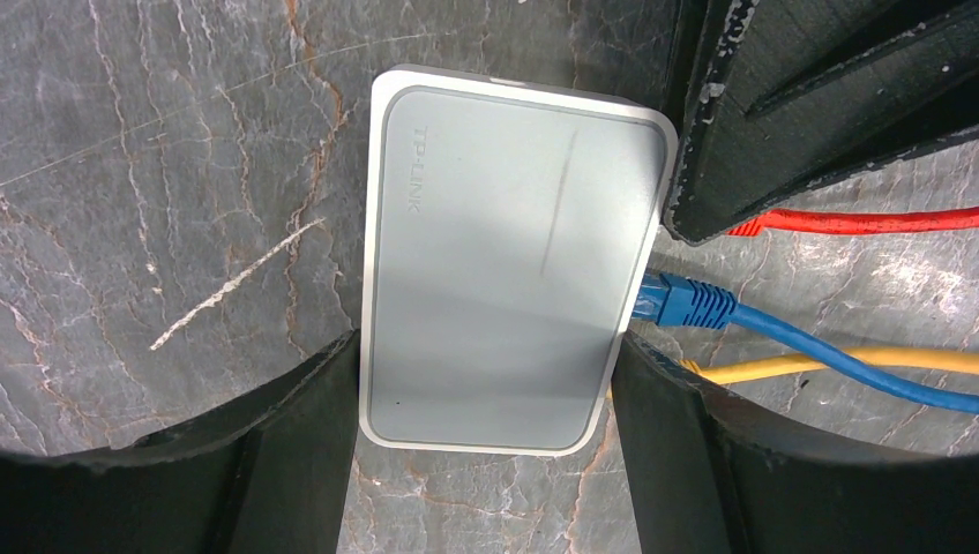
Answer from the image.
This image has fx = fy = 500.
1. Check this for me: is the white switch narrower than 8.8 cm?
yes
2. hey, quick one: which side does the blue plug need to scoot toward to be centred horizontally in the picture?
left
3. Toward which side of the frame must the white switch be moved to get to the blue plug? Say left or right.
right
